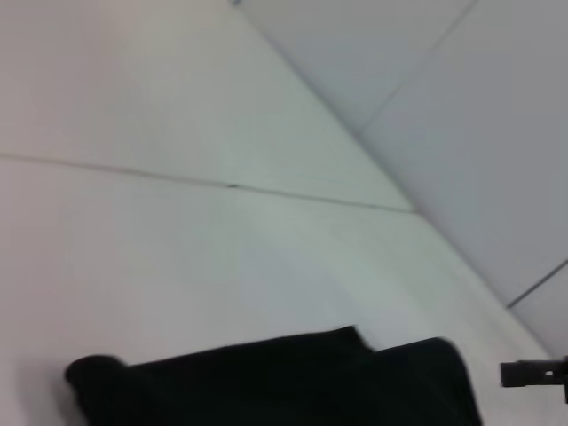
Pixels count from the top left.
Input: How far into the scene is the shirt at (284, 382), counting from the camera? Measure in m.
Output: 0.326 m
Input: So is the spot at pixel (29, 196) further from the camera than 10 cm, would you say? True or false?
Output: true
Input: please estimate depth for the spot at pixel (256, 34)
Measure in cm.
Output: 101.3 cm
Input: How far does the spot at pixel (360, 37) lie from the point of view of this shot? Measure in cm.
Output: 94.6 cm
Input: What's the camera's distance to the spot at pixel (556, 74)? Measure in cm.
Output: 77.7 cm
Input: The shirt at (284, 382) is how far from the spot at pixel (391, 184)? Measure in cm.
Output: 60.9 cm
